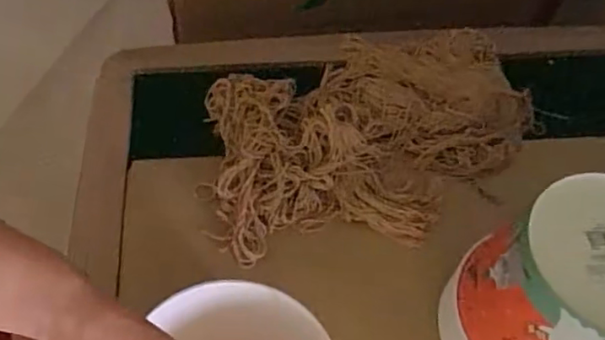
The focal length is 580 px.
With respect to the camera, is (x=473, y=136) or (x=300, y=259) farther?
(x=473, y=136)

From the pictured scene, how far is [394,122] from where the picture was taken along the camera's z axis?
2.243ft

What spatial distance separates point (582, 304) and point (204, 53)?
521 millimetres

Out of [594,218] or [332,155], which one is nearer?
[594,218]

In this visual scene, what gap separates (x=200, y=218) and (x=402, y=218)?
216 millimetres

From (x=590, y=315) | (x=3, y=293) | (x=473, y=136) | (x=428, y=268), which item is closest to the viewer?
(x=3, y=293)

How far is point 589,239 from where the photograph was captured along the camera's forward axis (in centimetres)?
44.3

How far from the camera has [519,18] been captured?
820 mm

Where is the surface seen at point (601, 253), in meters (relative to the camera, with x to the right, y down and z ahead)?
(0.217, 0.060, 0.436)

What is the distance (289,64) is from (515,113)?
0.281 meters

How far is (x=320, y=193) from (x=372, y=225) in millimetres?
65

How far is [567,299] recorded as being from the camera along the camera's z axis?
403 mm

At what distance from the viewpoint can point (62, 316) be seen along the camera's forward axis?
12.46 inches

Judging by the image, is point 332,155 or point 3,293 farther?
point 332,155

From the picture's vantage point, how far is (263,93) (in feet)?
2.173

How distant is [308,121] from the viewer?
62.4cm

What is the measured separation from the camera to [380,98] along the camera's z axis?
71.2cm

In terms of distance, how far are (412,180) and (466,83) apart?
144 mm

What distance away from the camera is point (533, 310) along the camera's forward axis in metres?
0.429

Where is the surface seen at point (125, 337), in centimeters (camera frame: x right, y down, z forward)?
(-9.8, 9.2, 32.0)

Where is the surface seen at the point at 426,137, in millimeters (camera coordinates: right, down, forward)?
(142, -38, 676)

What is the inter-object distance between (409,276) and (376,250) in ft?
0.137

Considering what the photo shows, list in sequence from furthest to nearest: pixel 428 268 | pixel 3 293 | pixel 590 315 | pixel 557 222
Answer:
pixel 428 268 > pixel 557 222 > pixel 590 315 > pixel 3 293
